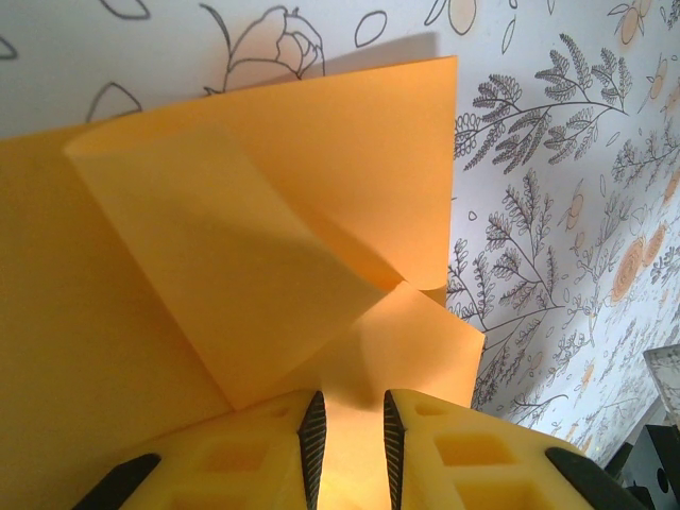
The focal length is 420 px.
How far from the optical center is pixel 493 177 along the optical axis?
4.39 inches

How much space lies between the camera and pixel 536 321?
0.17 m

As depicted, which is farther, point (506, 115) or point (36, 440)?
point (506, 115)

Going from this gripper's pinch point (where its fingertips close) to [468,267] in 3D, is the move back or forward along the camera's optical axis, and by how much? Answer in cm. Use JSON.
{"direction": "forward", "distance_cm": 2.4}

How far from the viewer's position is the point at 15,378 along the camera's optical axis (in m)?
0.05

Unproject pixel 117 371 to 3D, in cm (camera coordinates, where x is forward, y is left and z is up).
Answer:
(6.2, 3.4, -1.7)

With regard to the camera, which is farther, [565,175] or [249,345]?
[565,175]

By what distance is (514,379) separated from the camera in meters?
0.17

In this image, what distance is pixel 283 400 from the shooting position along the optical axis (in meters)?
0.08

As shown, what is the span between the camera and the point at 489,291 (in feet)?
0.43

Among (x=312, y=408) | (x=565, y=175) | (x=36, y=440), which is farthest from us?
(x=565, y=175)

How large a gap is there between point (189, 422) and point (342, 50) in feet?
0.23

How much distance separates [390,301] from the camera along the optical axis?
0.09m

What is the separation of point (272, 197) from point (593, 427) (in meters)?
0.34

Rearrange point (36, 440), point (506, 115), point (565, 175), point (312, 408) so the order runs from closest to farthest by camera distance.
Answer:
point (36, 440) → point (312, 408) → point (506, 115) → point (565, 175)

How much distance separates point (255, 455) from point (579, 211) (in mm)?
148

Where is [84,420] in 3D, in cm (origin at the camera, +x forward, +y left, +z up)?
(6.1, 3.9, -2.5)

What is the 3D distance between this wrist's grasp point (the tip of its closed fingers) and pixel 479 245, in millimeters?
58

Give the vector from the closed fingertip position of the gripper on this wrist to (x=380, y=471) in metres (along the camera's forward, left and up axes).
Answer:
(0.021, -0.009, -0.026)

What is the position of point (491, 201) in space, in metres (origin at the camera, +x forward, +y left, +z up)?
(0.115, -0.041, 0.015)

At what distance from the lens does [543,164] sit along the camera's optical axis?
12.7 cm

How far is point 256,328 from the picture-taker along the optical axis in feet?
0.24

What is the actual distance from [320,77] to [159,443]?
66mm

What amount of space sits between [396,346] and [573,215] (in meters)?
0.10

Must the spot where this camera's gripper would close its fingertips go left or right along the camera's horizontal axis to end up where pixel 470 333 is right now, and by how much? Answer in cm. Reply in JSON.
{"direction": "right", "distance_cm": 3.6}
